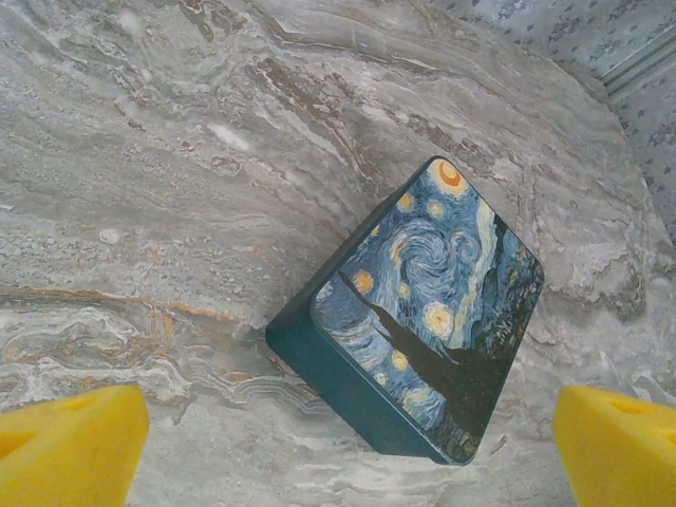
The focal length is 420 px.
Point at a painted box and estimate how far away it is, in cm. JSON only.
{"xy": [405, 332], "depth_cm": 23.3}
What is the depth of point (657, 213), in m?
0.64
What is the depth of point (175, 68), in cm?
31.0
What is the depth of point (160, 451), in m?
0.22
